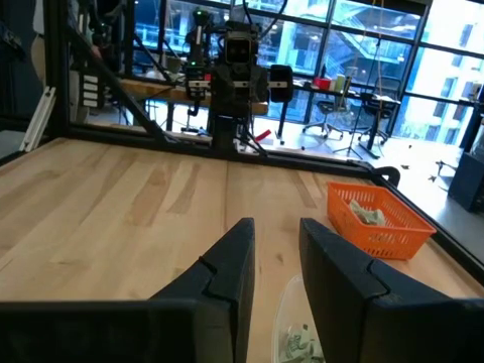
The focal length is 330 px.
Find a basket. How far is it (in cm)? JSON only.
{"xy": [394, 240], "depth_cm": 44.0}
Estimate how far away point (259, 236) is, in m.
0.464
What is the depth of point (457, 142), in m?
4.528
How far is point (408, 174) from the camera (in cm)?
390.8
